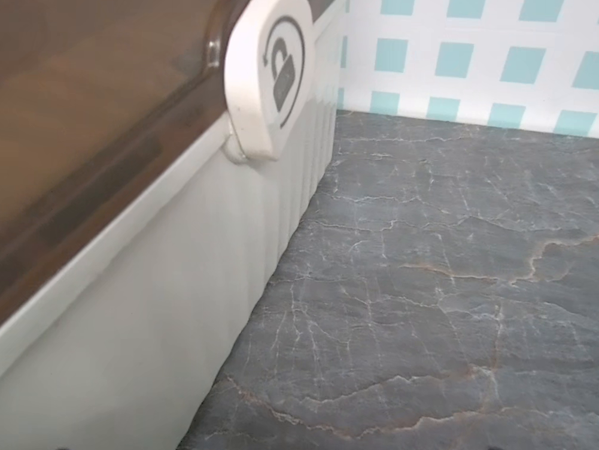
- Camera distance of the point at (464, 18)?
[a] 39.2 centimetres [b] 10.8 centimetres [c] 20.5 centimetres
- a
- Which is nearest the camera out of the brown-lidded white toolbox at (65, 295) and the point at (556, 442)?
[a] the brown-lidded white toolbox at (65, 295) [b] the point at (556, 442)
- a
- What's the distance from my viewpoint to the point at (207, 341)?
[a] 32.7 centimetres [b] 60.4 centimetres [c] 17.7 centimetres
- c
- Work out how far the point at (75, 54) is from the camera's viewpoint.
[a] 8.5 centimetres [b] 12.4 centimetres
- a
